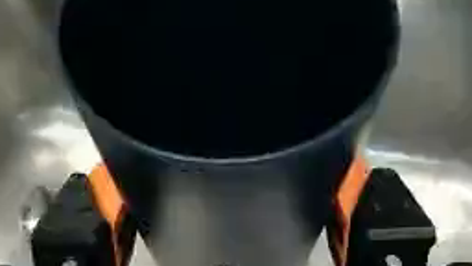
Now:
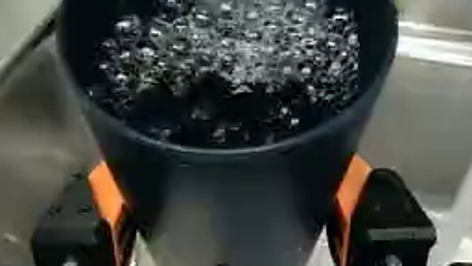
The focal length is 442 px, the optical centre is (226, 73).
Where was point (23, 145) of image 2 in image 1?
out of view
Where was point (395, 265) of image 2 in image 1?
on the gripper
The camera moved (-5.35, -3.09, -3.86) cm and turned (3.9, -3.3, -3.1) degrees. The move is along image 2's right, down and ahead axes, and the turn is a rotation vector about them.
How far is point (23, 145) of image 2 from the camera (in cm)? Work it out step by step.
Match in image 1: out of view, so can't triangulate
Depth ≈ 36.9 cm
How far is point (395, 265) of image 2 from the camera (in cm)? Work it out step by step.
Match in image 1: it moves with the camera, so can't triangulate
Depth ≈ 12.1 cm
